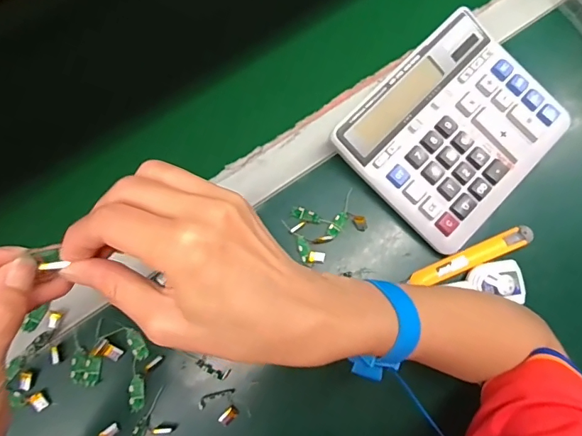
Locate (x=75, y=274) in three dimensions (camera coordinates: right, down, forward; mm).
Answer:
(-104, 27, 227)

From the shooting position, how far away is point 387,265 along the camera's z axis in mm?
416

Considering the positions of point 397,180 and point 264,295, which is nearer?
point 264,295

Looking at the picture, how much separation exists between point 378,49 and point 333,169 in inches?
8.69

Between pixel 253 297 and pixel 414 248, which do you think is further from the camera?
pixel 414 248

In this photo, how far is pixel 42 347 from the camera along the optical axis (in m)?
0.407

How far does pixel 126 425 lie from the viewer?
391 millimetres

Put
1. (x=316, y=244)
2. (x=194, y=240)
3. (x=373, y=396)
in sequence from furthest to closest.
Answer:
1. (x=316, y=244)
2. (x=373, y=396)
3. (x=194, y=240)

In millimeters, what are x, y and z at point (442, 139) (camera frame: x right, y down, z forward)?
(141, -73, 403)

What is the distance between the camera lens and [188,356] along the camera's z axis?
0.399 m

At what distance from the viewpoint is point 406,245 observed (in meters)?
0.413

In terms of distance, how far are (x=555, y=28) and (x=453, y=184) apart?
233mm

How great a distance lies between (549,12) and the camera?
45.8cm

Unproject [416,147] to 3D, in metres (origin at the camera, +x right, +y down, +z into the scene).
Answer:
(0.116, -0.065, 0.401)

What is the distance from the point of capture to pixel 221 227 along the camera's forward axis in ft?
0.656

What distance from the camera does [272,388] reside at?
394 millimetres

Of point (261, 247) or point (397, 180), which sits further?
point (397, 180)

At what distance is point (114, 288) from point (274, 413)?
0.748 ft

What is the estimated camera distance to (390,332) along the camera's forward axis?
24.9 centimetres

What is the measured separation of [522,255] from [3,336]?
407 mm

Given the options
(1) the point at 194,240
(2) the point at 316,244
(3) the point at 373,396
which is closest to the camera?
(1) the point at 194,240

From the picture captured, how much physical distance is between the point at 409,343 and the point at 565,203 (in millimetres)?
271

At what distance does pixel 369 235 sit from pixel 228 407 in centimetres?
19.5
